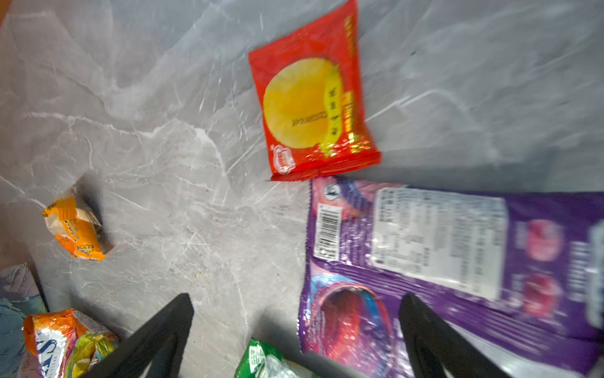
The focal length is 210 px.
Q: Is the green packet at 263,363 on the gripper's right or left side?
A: Left
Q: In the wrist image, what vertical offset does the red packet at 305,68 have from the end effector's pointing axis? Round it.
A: 9 cm up
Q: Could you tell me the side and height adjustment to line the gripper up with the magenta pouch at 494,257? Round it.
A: 10 cm right, 1 cm up
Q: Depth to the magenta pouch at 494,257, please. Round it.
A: About 10 cm
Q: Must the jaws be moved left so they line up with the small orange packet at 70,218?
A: Yep
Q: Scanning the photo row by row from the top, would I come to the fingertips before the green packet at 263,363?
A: Yep
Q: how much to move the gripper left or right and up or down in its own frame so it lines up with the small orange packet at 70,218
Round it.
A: 25 cm left, 5 cm down
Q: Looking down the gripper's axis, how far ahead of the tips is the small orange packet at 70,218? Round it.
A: About 13 cm
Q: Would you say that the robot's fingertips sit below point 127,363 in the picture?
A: Nope
